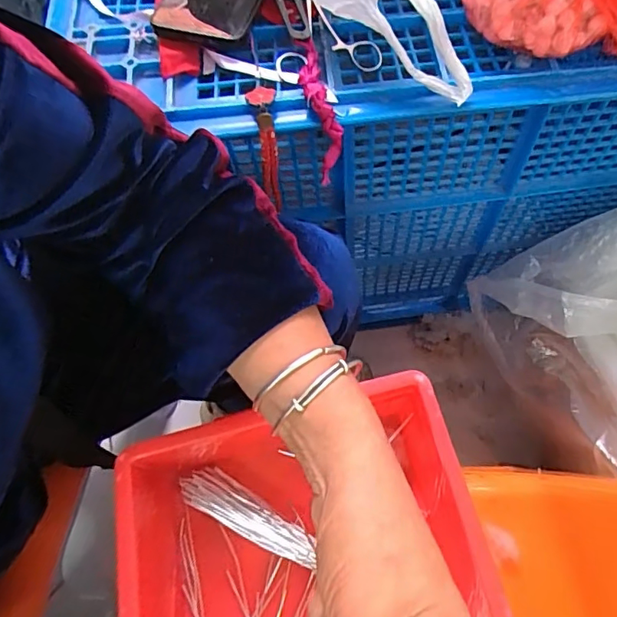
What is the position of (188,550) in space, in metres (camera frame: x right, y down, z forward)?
(-0.094, 0.194, 0.455)

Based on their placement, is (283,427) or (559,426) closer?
(283,427)

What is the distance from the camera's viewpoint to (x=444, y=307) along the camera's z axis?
808mm

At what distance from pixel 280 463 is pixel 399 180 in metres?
0.29

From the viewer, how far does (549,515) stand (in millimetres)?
415

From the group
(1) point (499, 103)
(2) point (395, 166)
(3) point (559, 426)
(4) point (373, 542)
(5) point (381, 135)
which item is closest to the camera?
(4) point (373, 542)

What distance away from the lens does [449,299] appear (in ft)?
2.60

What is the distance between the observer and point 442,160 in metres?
0.46

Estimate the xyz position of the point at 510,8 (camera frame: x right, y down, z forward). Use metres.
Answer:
(0.160, -0.239, 0.356)

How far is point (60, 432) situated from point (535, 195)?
1.694ft

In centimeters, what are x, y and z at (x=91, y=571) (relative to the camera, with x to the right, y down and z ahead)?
(-27.1, 33.0, 73.2)

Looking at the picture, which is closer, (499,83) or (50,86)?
(50,86)

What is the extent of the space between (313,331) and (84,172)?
0.16 meters

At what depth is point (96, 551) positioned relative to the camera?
0.76m

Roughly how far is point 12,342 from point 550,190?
50.4 centimetres

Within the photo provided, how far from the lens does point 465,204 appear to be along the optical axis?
52.5 centimetres

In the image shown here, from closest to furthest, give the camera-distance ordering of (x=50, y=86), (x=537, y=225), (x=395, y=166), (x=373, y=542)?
(x=373, y=542)
(x=50, y=86)
(x=395, y=166)
(x=537, y=225)

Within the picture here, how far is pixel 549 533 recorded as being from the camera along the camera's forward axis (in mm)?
415

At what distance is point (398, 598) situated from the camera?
0.23 meters

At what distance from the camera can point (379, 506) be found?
0.25 metres

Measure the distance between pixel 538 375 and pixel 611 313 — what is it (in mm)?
101

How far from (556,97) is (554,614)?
0.41 meters

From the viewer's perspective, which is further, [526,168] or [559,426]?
[559,426]
